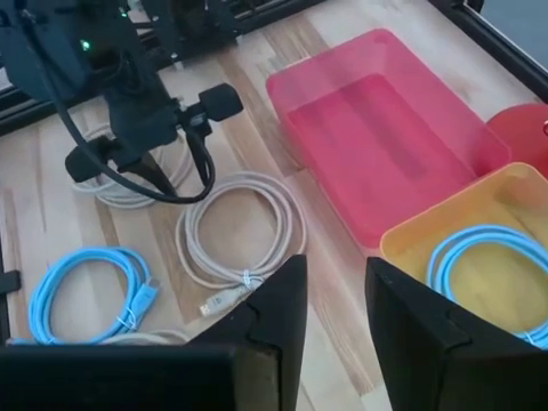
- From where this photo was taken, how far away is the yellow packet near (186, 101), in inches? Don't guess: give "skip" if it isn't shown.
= skip
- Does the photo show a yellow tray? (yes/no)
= Yes
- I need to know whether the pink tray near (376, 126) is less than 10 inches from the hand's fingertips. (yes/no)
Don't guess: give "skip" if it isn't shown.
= No
